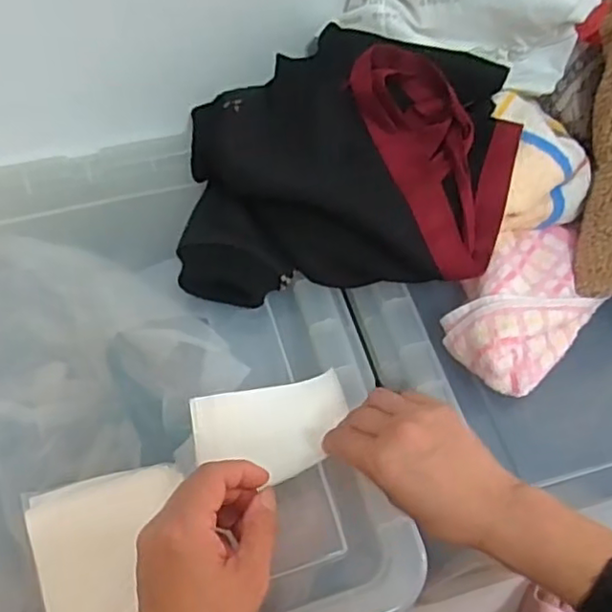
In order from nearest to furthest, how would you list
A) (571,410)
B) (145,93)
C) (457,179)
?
(457,179) → (145,93) → (571,410)

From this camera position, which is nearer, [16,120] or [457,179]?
[457,179]

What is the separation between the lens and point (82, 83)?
61.4 centimetres

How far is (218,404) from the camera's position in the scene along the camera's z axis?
19.54 inches

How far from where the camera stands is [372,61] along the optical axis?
1.663 feet

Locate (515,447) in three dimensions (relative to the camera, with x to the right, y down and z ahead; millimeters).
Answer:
(262, 177, 756)

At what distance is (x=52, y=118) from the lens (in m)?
0.623

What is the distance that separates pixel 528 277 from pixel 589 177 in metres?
0.105

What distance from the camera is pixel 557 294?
1.702ft

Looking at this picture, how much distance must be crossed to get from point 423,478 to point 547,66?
403 mm

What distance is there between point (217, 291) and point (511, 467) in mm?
455

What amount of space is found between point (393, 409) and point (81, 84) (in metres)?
0.421

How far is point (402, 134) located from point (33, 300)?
0.357 meters

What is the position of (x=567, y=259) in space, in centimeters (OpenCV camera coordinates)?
(22.3, -3.7, 53.7)

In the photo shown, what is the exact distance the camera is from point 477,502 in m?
0.357

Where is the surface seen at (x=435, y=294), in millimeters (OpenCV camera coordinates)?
(113, -8, 549)

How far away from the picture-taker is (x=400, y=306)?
1.805 feet

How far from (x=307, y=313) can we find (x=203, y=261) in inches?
3.86

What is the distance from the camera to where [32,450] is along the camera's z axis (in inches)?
19.23

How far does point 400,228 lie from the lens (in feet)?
1.696

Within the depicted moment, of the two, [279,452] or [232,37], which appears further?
[232,37]

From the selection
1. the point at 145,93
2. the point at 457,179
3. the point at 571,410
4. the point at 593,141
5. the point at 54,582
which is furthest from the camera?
the point at 571,410

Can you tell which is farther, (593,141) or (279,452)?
(593,141)
